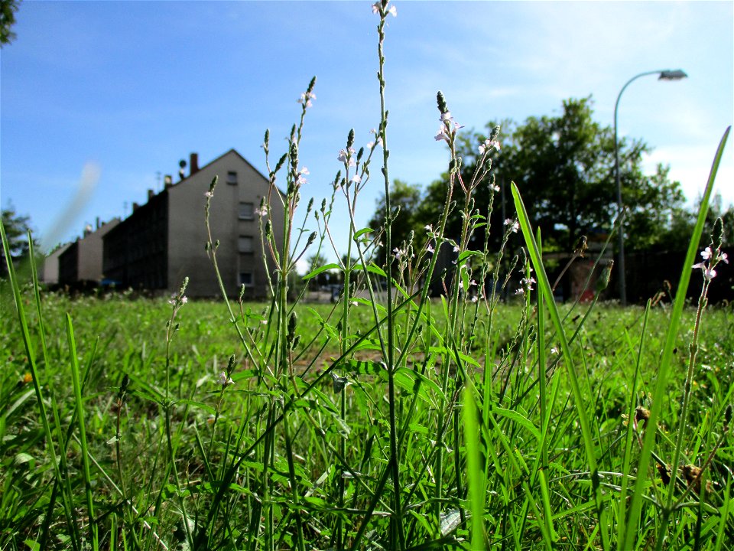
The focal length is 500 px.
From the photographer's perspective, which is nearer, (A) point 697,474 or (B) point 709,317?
(A) point 697,474

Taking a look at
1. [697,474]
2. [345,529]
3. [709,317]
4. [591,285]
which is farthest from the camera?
[591,285]

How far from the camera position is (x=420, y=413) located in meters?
1.77

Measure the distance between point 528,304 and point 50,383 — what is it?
1.71 meters

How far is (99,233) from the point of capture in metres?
57.9

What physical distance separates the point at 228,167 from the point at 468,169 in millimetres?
18154

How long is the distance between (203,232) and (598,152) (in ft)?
92.2

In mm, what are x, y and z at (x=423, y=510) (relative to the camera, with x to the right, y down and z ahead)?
(125, 523, 1107)

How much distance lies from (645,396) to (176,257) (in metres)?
38.0

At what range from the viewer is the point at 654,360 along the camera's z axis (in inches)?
132

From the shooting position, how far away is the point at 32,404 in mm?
2295

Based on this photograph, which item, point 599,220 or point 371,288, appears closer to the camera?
point 371,288

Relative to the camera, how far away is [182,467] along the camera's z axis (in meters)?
2.00

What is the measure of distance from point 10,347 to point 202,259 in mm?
36028

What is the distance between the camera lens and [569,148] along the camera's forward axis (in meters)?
31.9

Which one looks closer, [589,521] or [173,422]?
[589,521]

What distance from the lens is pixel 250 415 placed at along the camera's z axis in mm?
1152

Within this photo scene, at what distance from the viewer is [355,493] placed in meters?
1.11

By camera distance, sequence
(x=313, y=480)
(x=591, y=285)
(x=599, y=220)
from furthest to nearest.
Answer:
(x=599, y=220) > (x=591, y=285) > (x=313, y=480)

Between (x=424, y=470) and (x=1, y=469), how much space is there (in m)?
1.54

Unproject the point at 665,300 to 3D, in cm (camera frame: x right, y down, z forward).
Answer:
(1243, 103, 2066)

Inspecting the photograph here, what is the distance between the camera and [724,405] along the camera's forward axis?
4.87 ft

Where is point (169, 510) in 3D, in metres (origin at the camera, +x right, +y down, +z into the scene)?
(-0.61, 0.73, 1.54)
